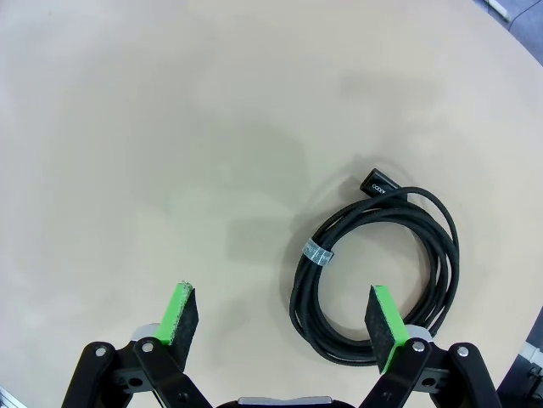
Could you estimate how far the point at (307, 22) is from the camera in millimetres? 200 mm.
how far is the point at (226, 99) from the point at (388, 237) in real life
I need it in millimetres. 154 mm.
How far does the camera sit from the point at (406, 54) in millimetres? 206 mm.
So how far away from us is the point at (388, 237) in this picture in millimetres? 217 mm.
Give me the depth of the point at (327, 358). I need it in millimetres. 207 mm.
